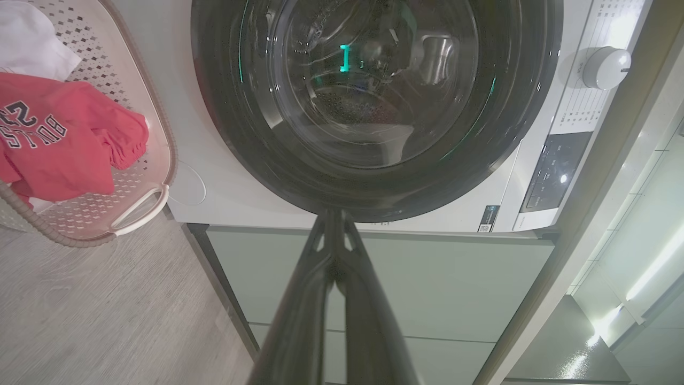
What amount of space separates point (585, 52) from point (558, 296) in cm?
53.4

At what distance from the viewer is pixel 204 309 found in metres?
0.792

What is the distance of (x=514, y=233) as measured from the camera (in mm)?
552

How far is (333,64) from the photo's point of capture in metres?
0.427

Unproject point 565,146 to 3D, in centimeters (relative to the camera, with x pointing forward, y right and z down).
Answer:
(42.9, 37.9, -9.7)

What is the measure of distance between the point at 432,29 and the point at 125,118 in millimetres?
480

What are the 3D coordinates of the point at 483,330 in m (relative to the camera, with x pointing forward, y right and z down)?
(0.752, 0.416, 0.369)

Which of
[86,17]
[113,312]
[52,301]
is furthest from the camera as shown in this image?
[113,312]

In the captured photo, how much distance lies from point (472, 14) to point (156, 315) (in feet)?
2.782

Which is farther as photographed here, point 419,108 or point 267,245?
point 267,245

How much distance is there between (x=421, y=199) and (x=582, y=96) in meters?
0.289

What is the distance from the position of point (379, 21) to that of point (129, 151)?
1.431 feet

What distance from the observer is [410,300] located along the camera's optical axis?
0.713 metres

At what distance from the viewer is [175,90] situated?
44.1 centimetres

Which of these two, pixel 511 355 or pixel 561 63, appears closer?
pixel 561 63

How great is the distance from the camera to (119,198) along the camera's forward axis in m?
0.399

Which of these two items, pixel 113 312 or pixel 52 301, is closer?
pixel 52 301

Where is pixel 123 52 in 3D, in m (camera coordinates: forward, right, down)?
(0.366, -0.319, -0.223)

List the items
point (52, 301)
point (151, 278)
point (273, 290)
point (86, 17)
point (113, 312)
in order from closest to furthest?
point (86, 17), point (52, 301), point (113, 312), point (151, 278), point (273, 290)

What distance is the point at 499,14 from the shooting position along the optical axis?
309mm

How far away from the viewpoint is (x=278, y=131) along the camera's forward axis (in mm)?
441

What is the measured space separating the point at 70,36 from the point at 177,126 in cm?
18.5

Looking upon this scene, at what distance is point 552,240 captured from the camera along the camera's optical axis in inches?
21.67
